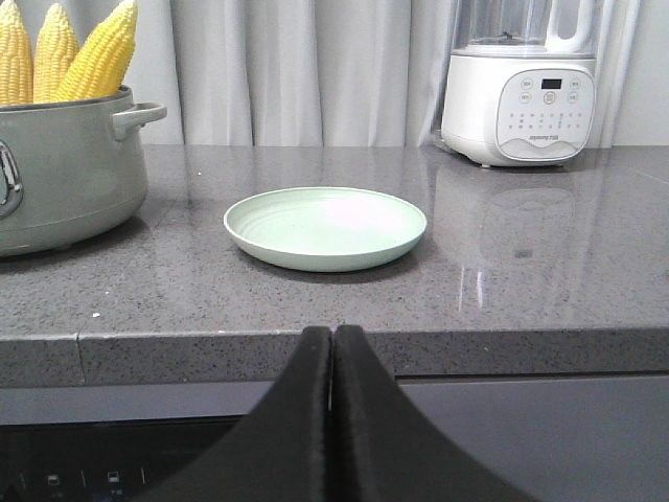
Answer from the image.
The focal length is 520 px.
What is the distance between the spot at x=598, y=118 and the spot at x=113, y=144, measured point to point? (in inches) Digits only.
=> 34.1
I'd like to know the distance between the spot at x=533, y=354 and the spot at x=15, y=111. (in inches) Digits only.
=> 17.6
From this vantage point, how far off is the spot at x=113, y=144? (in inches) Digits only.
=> 19.1
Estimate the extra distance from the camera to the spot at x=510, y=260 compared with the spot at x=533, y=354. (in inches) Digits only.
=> 4.0
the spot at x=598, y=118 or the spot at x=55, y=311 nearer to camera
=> spot at x=55, y=311
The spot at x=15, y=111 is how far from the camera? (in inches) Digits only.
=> 16.4
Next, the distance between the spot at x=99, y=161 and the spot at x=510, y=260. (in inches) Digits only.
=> 15.4
